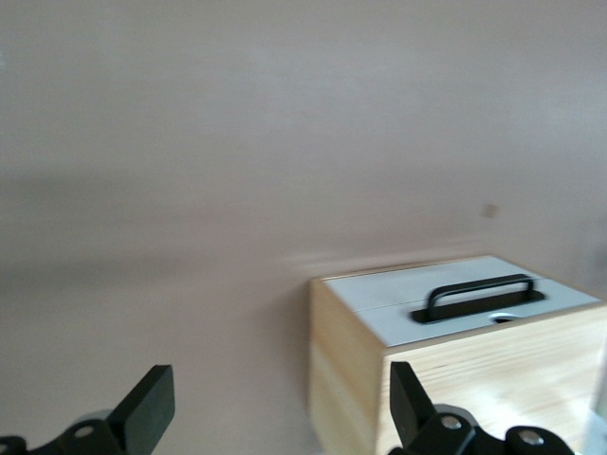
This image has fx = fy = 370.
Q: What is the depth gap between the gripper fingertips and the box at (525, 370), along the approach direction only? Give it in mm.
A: It's 255 mm.
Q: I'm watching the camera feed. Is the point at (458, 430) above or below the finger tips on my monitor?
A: In the picture, the point at (458, 430) is below the finger tips.
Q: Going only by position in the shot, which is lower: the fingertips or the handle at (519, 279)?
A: In the shot, the fingertips appear lower than the handle at (519, 279).
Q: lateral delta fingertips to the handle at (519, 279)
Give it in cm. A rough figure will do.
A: About 27 cm right, I think.
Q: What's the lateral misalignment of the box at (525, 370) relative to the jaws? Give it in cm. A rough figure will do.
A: 27 cm right, roughly.
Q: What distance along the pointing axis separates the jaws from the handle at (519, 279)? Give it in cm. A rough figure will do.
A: 29 cm in the pointing direction.
